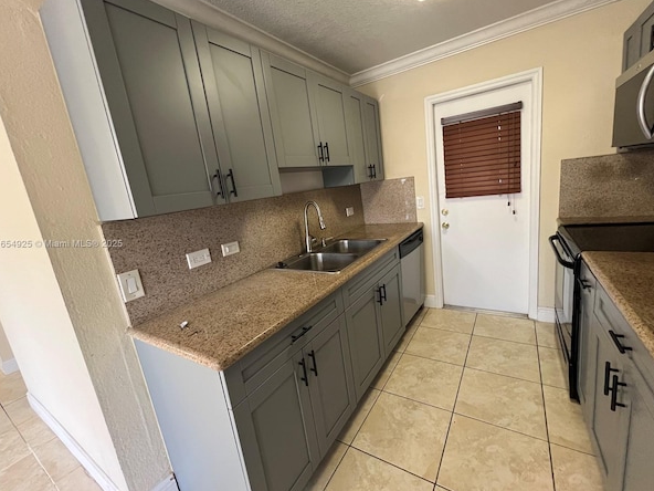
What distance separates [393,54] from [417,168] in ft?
3.35

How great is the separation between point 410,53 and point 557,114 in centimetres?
130

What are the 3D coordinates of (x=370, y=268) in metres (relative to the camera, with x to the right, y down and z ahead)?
(0.30, 0.15, 1.94)

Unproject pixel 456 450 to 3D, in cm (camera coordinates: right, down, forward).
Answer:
(69, 109, 153)

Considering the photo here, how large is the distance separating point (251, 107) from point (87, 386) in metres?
1.50

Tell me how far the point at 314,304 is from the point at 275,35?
190 centimetres

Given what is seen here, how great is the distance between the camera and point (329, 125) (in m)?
2.16

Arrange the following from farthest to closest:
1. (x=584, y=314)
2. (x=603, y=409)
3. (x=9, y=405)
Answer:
(x=9, y=405)
(x=584, y=314)
(x=603, y=409)

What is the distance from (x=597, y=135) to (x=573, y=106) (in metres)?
0.27

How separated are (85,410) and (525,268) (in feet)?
10.7

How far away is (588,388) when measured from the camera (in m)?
1.39

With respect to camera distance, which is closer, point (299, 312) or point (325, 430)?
point (299, 312)

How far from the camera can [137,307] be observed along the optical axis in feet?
4.41

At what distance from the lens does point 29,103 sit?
1.09 meters

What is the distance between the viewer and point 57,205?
1.15 m

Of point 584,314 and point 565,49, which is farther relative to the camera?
point 565,49

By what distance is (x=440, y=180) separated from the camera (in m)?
2.83

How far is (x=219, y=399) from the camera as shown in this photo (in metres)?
1.04

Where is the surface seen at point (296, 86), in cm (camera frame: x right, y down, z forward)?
(-19, -101, 185)

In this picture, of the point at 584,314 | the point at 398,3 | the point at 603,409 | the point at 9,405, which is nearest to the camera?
the point at 603,409

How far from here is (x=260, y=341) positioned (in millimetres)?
1074

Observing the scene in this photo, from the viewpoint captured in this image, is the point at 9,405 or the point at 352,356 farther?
the point at 9,405

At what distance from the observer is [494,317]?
9.08 ft
